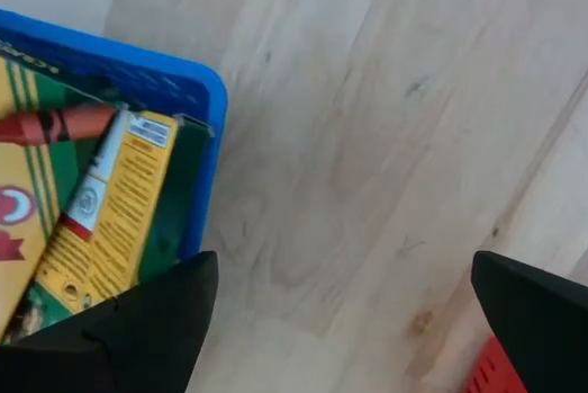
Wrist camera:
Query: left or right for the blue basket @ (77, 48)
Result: Left.
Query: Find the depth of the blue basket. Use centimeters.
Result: 9.1 cm.
